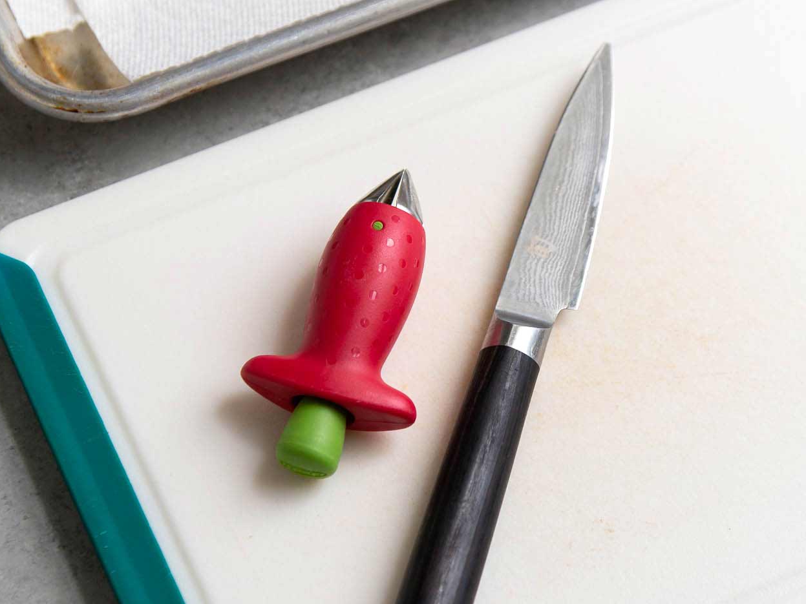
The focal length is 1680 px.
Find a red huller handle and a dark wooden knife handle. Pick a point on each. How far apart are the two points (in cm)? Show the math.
Red huller handle: at (351, 329), depth ≈ 45.3 cm
Dark wooden knife handle: at (465, 506), depth ≈ 44.6 cm
Gap across the image ≈ 5.6 cm
Depth gap = 45.3 − 44.6 = 0.7 cm
Distance = √(gap across the image² + depth gap²) = √(5.6² + 0.7²) = 5.6 cm
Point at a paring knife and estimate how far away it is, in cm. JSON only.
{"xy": [503, 392], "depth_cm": 46.2}
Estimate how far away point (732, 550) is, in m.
0.474
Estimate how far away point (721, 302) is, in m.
0.506
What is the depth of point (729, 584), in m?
0.470
